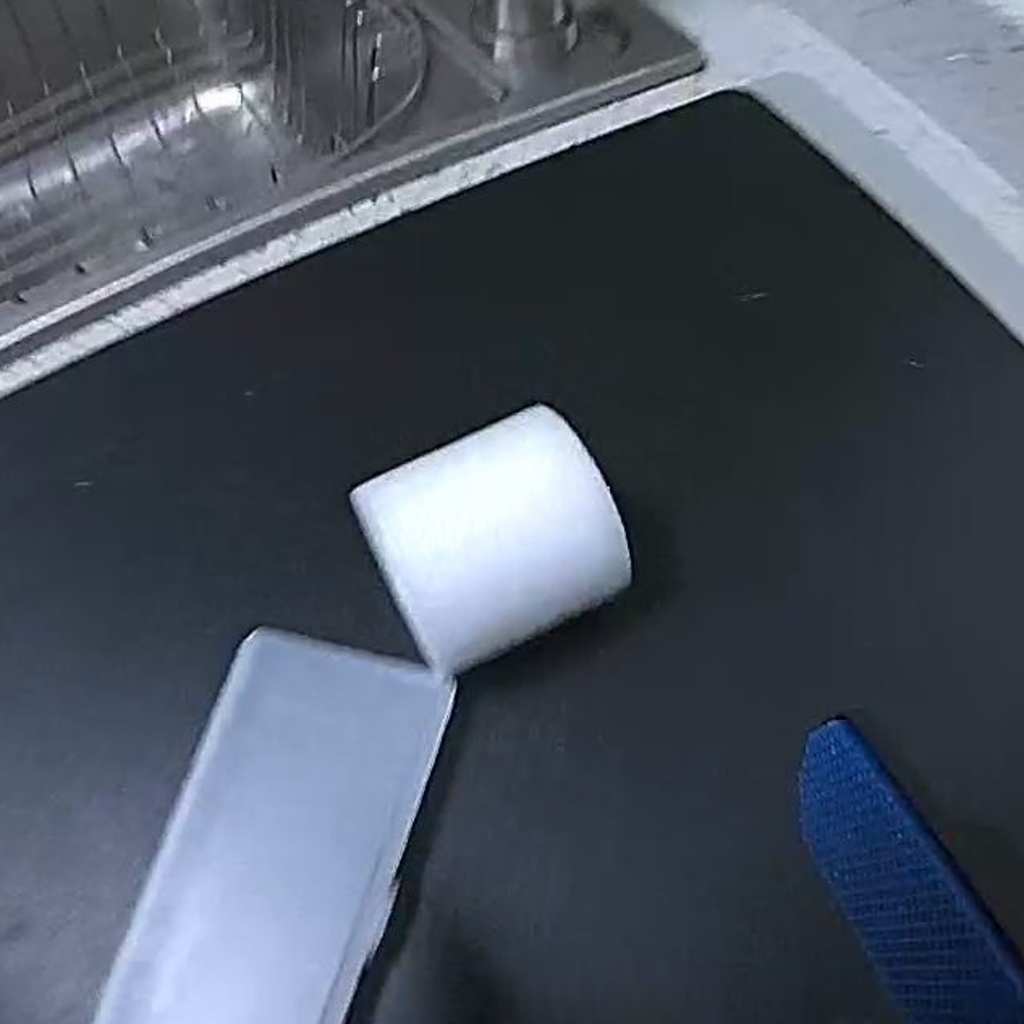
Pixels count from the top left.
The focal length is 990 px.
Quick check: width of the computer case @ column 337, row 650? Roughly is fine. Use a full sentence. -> I can't find the computer case in this picture.
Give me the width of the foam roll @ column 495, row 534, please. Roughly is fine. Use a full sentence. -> The foam roll @ column 495, row 534 is roughly 2 inches across.
